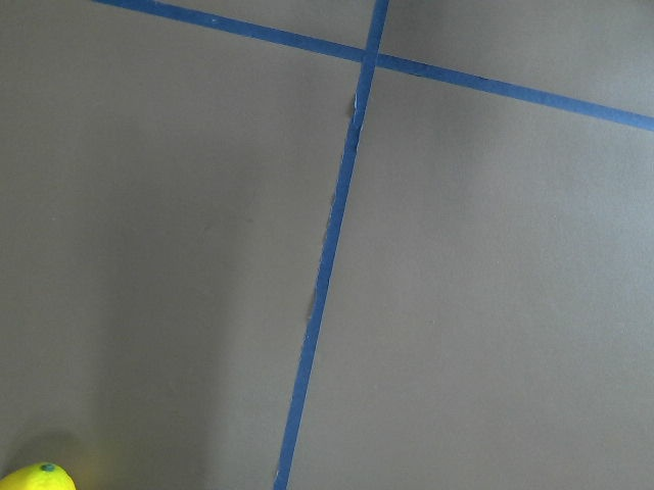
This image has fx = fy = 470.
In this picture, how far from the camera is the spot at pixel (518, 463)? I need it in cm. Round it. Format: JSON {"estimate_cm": 37}
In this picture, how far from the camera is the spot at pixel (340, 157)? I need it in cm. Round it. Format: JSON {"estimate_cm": 36}
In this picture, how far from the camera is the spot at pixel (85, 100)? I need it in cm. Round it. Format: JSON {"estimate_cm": 34}
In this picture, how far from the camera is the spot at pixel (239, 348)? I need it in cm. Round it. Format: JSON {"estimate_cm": 36}
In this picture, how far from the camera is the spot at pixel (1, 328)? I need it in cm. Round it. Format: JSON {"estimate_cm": 34}
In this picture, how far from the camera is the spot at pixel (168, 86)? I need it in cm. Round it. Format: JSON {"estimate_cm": 35}
